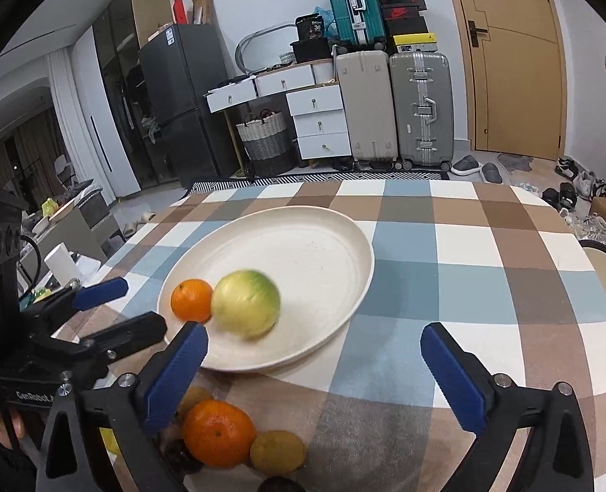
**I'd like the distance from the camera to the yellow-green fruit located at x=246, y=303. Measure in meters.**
0.181

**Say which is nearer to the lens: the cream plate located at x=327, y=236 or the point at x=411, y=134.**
cream plate located at x=327, y=236

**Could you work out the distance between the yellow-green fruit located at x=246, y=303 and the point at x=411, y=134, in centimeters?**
198.9

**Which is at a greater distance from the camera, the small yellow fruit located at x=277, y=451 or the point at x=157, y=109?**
point at x=157, y=109

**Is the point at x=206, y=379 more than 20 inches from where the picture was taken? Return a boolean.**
false

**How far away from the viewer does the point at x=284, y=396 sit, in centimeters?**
15.8

